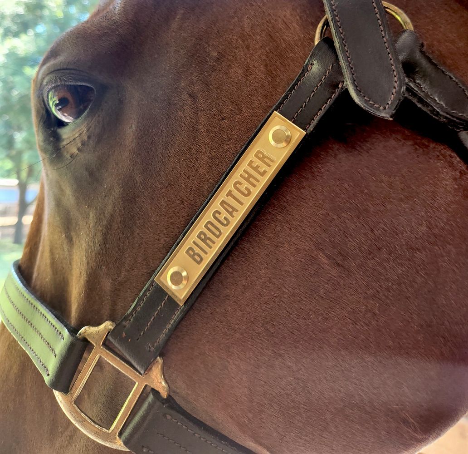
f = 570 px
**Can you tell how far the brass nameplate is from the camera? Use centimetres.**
29.4 cm

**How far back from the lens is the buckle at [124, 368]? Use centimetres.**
31.5 cm

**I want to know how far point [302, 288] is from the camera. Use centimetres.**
29.0 cm

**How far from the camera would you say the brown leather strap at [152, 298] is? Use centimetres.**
30.7 cm

